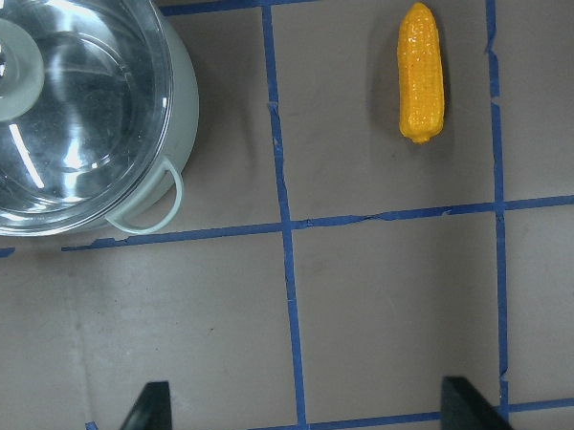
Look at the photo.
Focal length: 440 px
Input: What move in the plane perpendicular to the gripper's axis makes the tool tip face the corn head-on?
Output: To point right at the corn, I need to shift 13.4 cm right and 19.6 cm up.
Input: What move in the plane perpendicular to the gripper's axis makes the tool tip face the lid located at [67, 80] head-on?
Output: To point right at the lid located at [67, 80], I need to shift 19.1 cm left and 16.7 cm up.
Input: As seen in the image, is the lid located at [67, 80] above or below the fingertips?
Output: In the image, the lid located at [67, 80] is above the fingertips.
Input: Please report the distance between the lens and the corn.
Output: The range from the camera to the corn is 43.4 cm.
